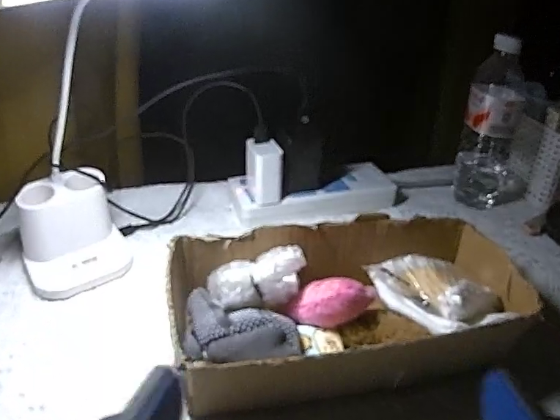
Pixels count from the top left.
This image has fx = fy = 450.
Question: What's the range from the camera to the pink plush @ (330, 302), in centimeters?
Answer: 30.9 centimeters.

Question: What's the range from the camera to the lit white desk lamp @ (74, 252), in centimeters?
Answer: 37.8 centimeters.

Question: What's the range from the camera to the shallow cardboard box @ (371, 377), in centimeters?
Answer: 28.8 centimeters.

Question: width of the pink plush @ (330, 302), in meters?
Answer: 0.038 meters.

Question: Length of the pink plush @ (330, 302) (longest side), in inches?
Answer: 2.5 inches.

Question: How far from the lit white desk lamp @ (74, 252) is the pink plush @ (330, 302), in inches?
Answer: 10.0 inches.

